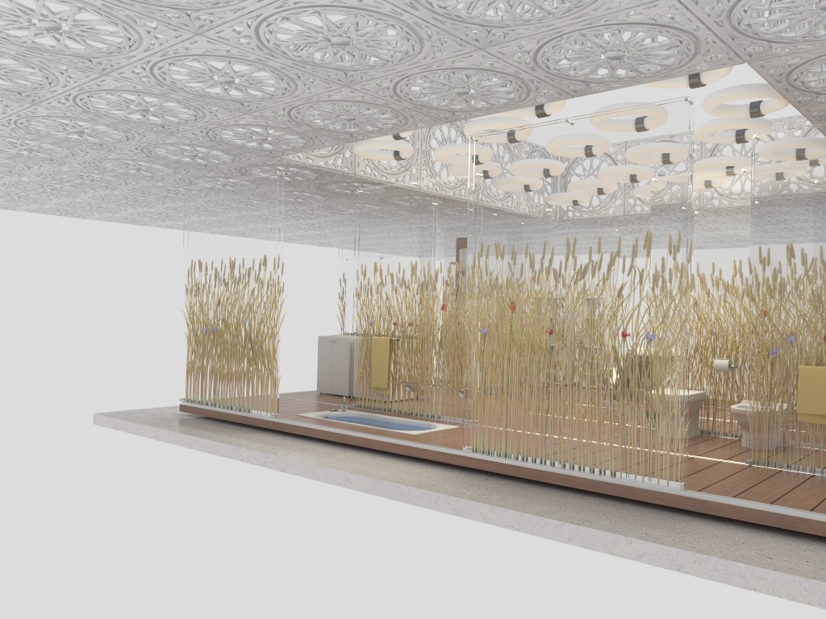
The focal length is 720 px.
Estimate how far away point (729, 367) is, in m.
6.87
